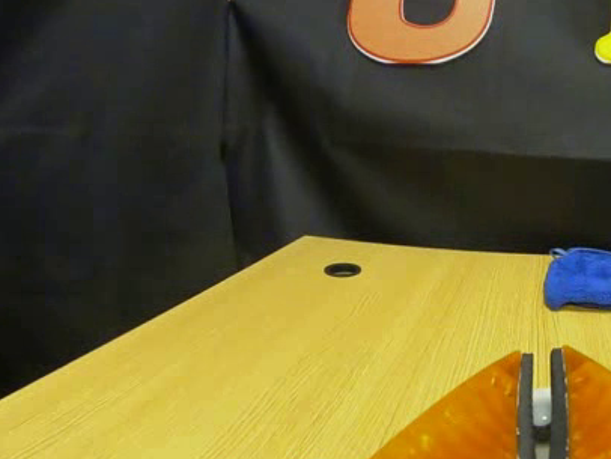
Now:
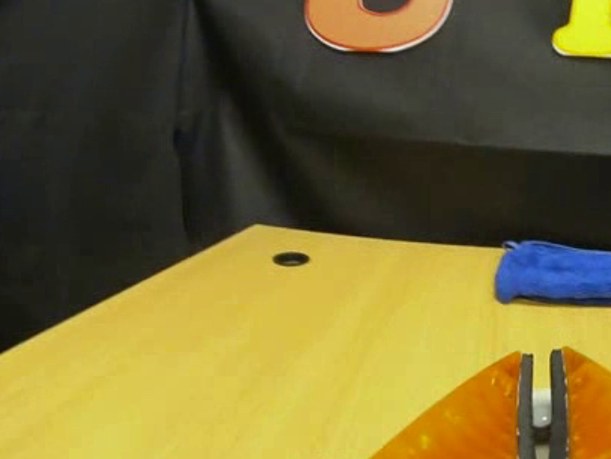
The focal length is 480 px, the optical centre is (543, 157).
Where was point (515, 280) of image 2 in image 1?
[563, 287]
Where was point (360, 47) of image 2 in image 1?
[404, 59]
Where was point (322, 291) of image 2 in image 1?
[375, 301]
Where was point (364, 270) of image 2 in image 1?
[416, 279]
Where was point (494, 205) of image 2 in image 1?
[543, 213]
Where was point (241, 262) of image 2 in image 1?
[292, 274]
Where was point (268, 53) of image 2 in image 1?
[312, 66]
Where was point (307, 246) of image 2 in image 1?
[358, 256]
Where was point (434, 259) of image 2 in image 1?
[483, 267]
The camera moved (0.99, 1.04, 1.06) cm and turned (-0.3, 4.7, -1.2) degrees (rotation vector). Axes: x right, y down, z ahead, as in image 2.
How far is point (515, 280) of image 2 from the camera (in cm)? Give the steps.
Same point in image 1: (563, 287)
Lens distortion: too large to triangulate
Estimated depth: about 54.1 cm
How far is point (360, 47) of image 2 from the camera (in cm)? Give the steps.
Same point in image 1: (404, 59)
Lens distortion: too large to triangulate
Estimated depth: about 69.9 cm
